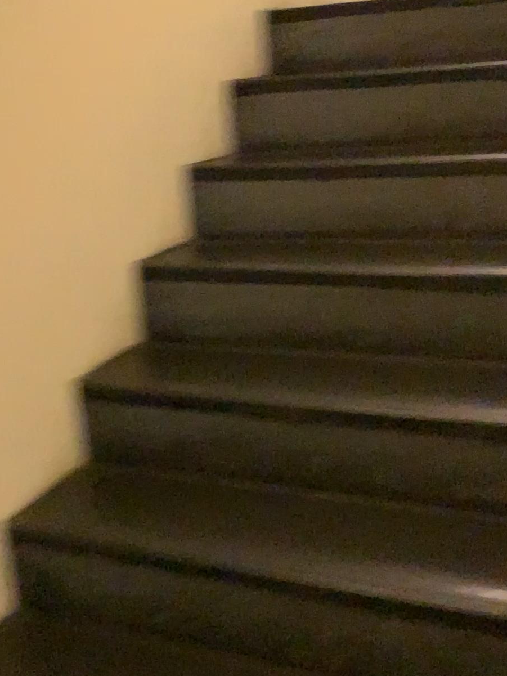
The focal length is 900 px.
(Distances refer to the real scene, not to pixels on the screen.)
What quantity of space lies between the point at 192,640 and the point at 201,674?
2.9 inches

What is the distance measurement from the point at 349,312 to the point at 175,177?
1.73 feet

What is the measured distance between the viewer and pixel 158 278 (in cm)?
190

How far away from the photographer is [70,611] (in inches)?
59.4

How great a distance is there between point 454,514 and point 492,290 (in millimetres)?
433

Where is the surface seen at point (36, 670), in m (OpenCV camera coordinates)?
(-0.34, 0.52, 1.37)

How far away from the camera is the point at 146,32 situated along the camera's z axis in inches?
72.6

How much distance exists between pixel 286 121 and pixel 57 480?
109 cm

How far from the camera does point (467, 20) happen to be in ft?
7.56

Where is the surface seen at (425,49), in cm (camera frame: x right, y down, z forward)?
(43, -73, 235)

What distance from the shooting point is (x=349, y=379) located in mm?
1646

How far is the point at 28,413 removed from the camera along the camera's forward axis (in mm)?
1530

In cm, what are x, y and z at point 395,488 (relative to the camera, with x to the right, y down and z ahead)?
(24, 25, 152)

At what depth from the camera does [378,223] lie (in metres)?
1.95

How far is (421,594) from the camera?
1.26 meters

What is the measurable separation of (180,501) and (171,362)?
367mm

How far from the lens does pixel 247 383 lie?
5.48 ft

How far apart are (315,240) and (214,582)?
0.87 metres
